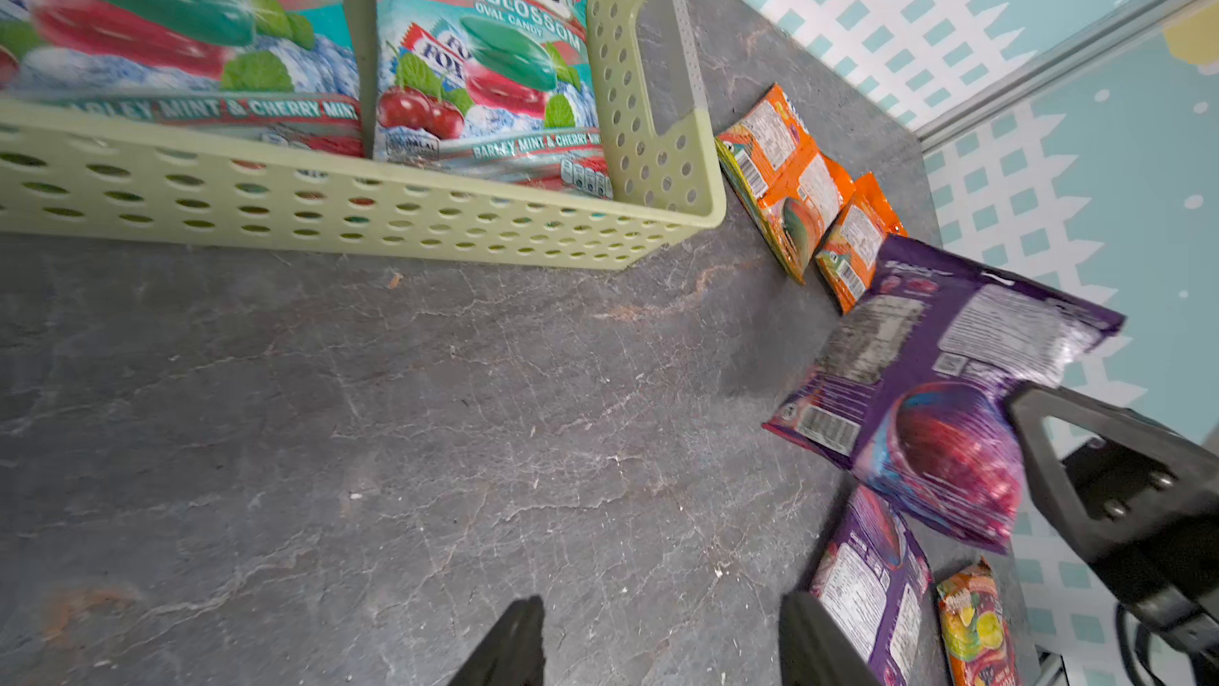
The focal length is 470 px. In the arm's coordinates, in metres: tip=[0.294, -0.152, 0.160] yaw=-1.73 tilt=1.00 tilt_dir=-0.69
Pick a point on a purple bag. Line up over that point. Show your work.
Purple bag: pixel (955, 330)
Going straight down, the gripper lands at: (447, 582)
Error right in the picture ≈ 0.203 m
Error up in the picture ≈ 0.113 m
Picture right, in the arm's axes = (cos(yaw), sin(yaw)) = (cos(-1.73), sin(-1.73)) = (-0.159, -0.987)
Picture up, in the arm's axes = (-sin(yaw), cos(yaw)) = (0.987, -0.159)
Move = error right * picture right + error up * picture up = 0.203 * (-0.159, -0.987) + 0.113 * (0.987, -0.159) = (0.079, -0.218) m
Target = tip + move = (0.294, -0.152) + (0.079, -0.218) = (0.373, -0.370) m
Length of the move = sqrt(0.079^2 + (-0.218)^2) = 0.232 m
Lined up already (within 0.02 m)? 0.232 >= 0.02, so no
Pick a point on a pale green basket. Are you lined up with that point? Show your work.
Pale green basket: pixel (322, 195)
Going straight down, the gripper lands at: (447, 582)
Error right in the picture ≈ -0.071 m
Error up in the picture ≈ 0.117 m
Picture right, in the arm's axes = (cos(yaw), sin(yaw)) = (cos(-1.73), sin(-1.73)) = (-0.159, -0.987)
Picture up, in the arm's axes = (-sin(yaw), cos(yaw)) = (0.987, -0.159)
Move = error right * picture right + error up * picture up = -0.071 * (-0.159, -0.987) + 0.117 * (0.987, -0.159) = (0.127, 0.051) m
Target = tip + move = (0.294, -0.152) + (0.127, 0.051) = (0.421, -0.101) m
Length of the move = sqrt(0.127^2 + 0.051^2) = 0.137 m
Lined up (within 0.02 m)? 0.137 >= 0.02, so no
